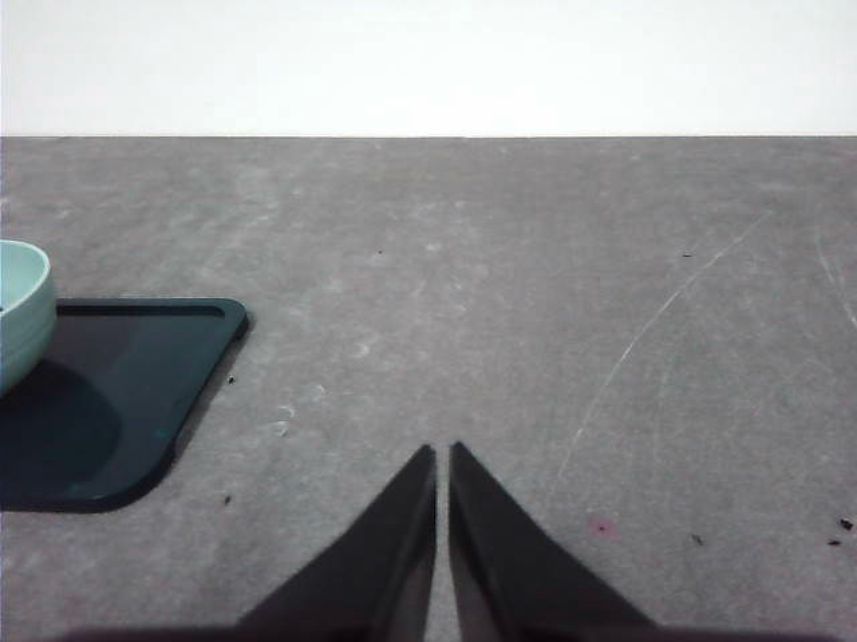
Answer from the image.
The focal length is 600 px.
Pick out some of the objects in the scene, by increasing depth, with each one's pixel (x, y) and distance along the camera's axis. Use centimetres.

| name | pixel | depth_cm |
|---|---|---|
| black plastic tray | [95, 425] | 29.8 |
| light green bowl | [27, 292] | 33.8 |

